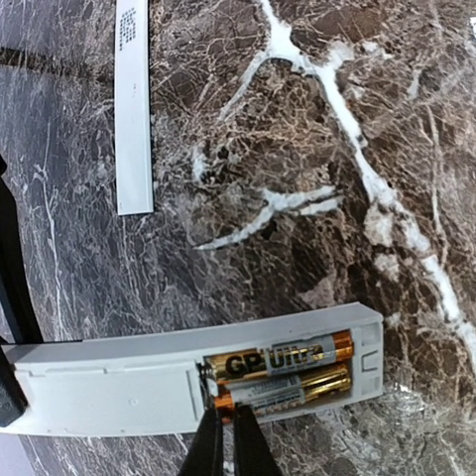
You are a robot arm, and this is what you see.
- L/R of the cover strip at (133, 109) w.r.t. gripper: Left
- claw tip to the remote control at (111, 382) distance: 3.7cm
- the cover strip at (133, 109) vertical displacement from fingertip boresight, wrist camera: 8.2cm up
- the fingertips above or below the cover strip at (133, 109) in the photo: Below
